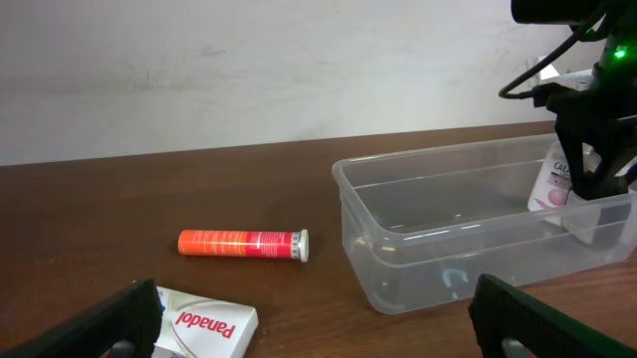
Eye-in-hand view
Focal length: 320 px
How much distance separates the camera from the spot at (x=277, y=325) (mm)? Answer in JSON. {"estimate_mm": 284}
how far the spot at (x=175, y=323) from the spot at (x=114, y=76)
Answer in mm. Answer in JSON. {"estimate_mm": 454}
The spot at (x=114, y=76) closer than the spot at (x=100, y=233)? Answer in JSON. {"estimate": false}
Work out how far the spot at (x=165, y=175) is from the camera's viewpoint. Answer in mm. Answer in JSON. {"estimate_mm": 521}
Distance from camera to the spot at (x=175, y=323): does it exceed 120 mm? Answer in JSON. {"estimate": true}
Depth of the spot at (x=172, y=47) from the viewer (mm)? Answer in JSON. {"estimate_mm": 524}
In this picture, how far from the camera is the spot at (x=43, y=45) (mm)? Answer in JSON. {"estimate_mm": 487}
